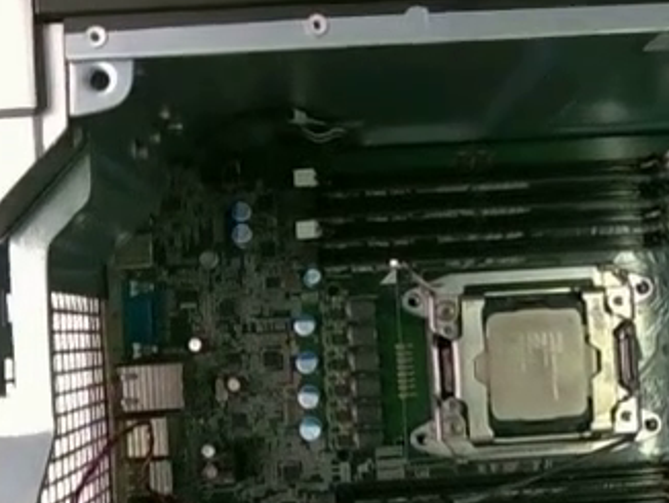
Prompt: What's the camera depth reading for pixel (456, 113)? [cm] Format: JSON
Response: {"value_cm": 29.0}

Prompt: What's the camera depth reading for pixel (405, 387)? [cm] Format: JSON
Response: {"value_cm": 32.6}

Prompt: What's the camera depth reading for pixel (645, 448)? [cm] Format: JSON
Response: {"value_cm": 32.4}

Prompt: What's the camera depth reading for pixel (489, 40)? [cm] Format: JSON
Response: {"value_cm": 18.8}

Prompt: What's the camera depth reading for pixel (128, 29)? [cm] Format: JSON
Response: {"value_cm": 18.6}

